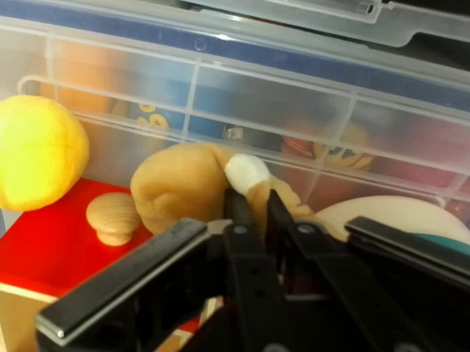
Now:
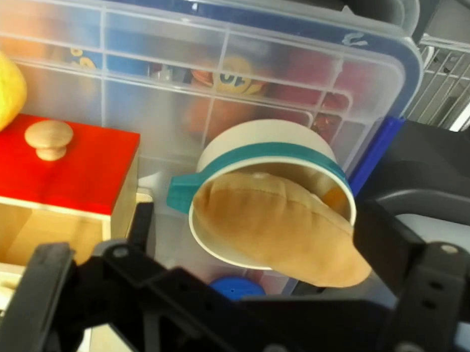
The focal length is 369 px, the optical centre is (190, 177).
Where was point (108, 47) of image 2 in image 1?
[195, 108]
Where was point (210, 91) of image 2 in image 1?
[315, 164]
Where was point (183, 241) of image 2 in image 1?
hidden
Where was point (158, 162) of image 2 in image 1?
hidden
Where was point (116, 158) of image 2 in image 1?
hidden
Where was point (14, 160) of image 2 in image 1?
[68, 243]
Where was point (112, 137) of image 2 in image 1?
hidden
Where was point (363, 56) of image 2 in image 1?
out of view
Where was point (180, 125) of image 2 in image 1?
hidden
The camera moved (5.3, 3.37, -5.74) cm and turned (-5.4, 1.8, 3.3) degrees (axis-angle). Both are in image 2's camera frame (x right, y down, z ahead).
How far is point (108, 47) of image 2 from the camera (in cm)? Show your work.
Match in image 1: (195, 108)
Lens distortion: small
Without the rotation = (195, 108) rotated by (5.4, -1.8, -3.3) degrees = (178, 71)
Disparity in x = 178 - 108 = 70 px
Pixels from centre = 178 - 190 = -12 px
Depth = (focal length * move right - pixels from centre * move ahead) / disparity = (369 * 5.3 - (-12) * (-5.74)) / 70 = (1955.7 - 68.88) / 70 = 1886.82 / 70 = 27.0 cm
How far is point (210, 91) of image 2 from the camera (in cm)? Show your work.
Match in image 1: (315, 164)
Lens distortion: small
Without the rotation = (315, 164) rotated by (5.4, -1.8, -3.3) degrees = (301, 122)
Disparity in x = 301 - 210 = 91 px
Pixels from centre = 301 - 190 = 111 px
Depth = (focal length * move right - pixels from centre * move ahead) / disparity = (369 * 5.3 - 111 * (-5.74)) / 91 = (1955.7 - (-637.14)) / 91 = 2592.84 / 91 = 28.5 cm
